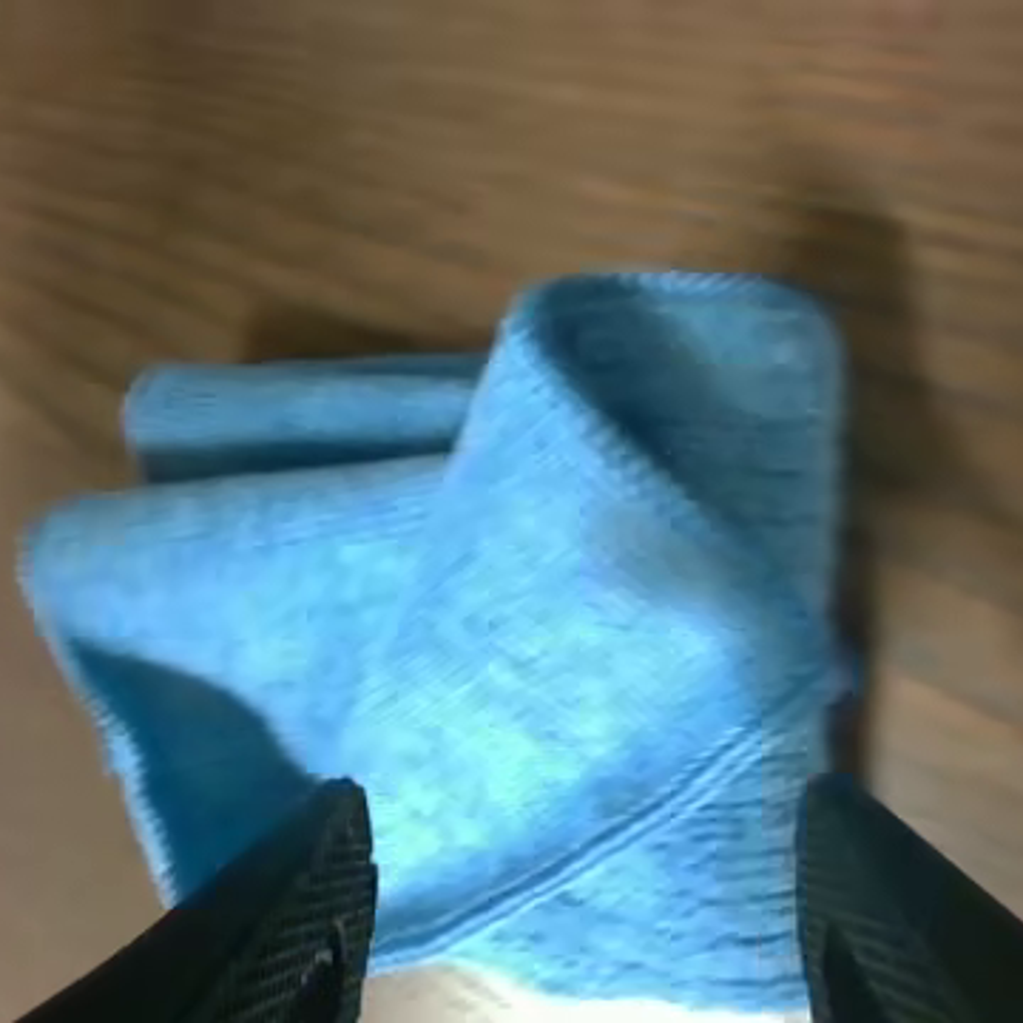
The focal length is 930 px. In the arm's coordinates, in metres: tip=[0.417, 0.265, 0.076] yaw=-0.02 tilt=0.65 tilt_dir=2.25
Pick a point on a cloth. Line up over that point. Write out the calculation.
Cloth: pixel (450, 583)
Spot straight below the gripper: (702, 761)
Offset right in the picture ≈ -0.034 m
Offset up in the picture ≈ 0.025 m
Picture right, in the arm's axes = (cos(yaw), sin(yaw)) = (cos(-0.02), sin(-0.02)) = (1.000, -0.020)
Picture up, in the arm's axes = (-sin(yaw), cos(yaw)) = (0.020, 1.000)
Move = offset right × picture right + offset up × picture up = -0.034 × (1.000, -0.020) + 0.025 × (0.020, 1.000) = (-0.034, 0.026) m
New position = tip + move = (0.417, 0.265) + (-0.034, 0.026) = (0.383, 0.291) m
Distance to move = √((-0.034)² + 0.026²) = 0.043 m
Lined up to begin with (within 0.02 m)? 0.043 ≥ 0.02, so no
